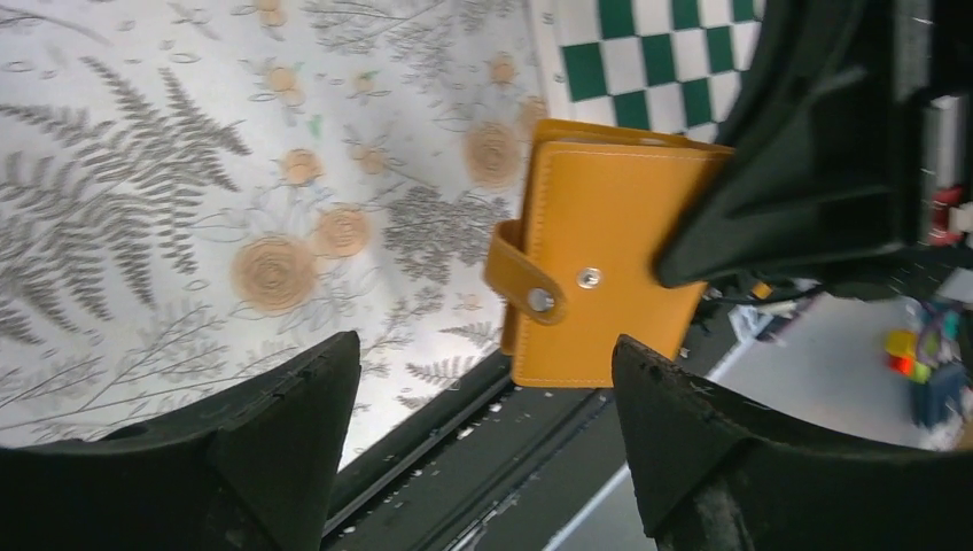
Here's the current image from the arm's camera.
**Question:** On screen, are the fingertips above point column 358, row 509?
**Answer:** Yes.

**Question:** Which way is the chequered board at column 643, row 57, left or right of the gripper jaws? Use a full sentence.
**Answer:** In this image, the chequered board at column 643, row 57 sits on the gripper's right.

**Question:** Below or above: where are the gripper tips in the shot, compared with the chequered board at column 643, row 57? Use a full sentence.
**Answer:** In the shot, the gripper tips are below the chequered board at column 643, row 57.

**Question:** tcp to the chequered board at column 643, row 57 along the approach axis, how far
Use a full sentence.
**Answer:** The gripper's remaining advance to be level with the chequered board at column 643, row 57 is 27.9 centimetres.

